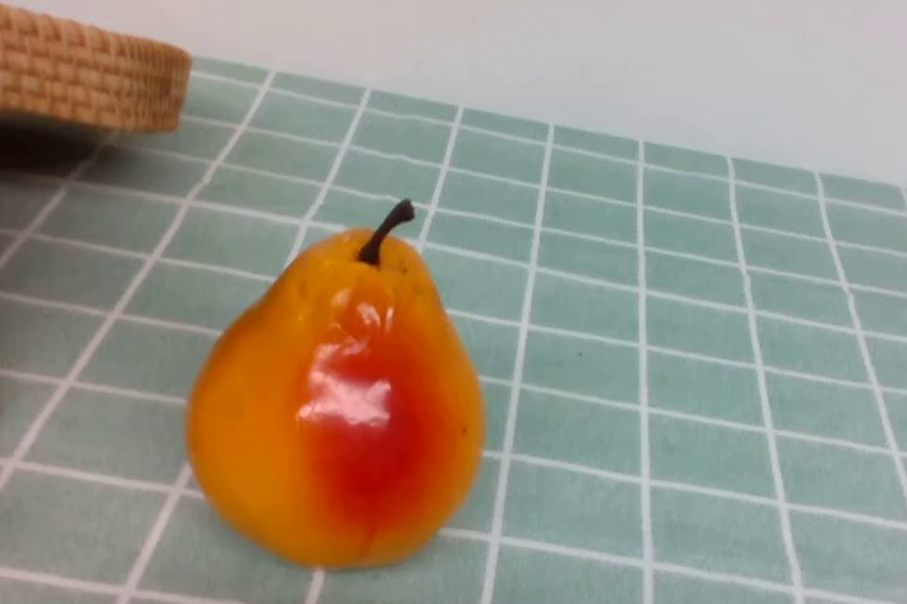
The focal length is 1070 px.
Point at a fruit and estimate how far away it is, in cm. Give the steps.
Location: (338, 416)
Edges: (190, 462), (466, 355)
Apparent span = √((466 − 190)² + (462 − 355)²) = 296 px
True span ≈ 8.5 cm
Depth = focal length × true span ÷ apparent span = 1070 × 8.5 ÷ 296 = 30.7 cm
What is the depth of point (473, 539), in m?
0.355
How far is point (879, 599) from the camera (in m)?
0.375
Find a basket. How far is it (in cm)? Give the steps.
Location: (68, 70)
Edges: (81, 122), (96, 29)
Apparent span = √((96 − 81)² + (122 − 29)²) = 94 px
True span ≈ 3.4 cm
Depth = focal length × true span ÷ apparent span = 1070 × 3.4 ÷ 94 = 38.7 cm
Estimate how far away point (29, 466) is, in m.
0.339
